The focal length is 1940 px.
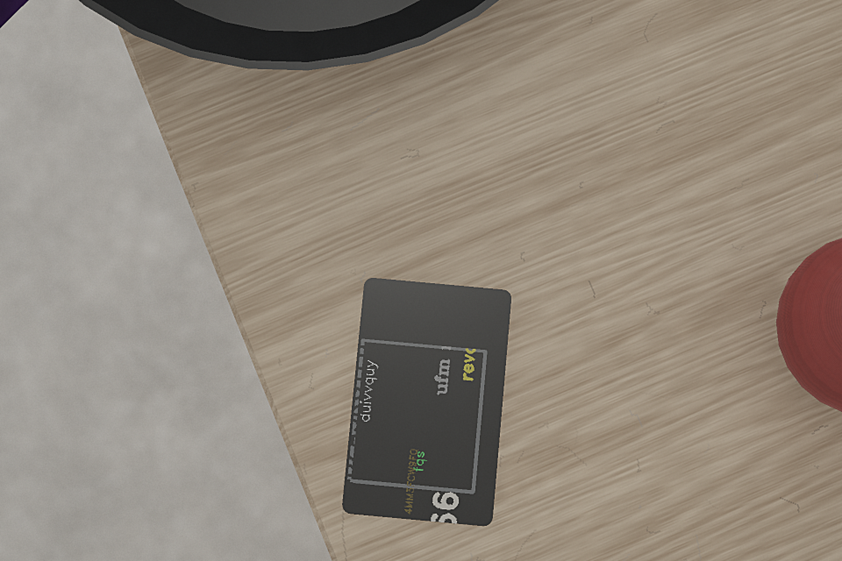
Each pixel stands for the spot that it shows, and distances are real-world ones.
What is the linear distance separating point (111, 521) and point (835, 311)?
1.008 metres

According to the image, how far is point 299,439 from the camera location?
0.696m

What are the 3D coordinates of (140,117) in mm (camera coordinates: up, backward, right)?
(137, -1620, -234)

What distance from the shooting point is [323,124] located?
2.352ft

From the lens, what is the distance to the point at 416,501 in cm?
69.2

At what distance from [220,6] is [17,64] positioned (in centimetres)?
94.9

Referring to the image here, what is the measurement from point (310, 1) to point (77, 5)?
958 mm

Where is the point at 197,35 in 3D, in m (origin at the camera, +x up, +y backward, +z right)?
(0.088, -0.692, -0.080)

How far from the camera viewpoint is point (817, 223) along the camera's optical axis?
71.0 centimetres

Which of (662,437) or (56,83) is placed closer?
(662,437)

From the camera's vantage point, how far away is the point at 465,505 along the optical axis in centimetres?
69.1

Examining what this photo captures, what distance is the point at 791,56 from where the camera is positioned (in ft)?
2.367

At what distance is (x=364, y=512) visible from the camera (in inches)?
27.20

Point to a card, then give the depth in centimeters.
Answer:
(427, 401), 69.8 centimeters

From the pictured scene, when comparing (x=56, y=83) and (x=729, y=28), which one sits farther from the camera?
(x=56, y=83)

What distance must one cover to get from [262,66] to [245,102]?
1.83 inches

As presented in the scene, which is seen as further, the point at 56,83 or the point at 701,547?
the point at 56,83

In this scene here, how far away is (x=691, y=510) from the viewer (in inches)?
27.24
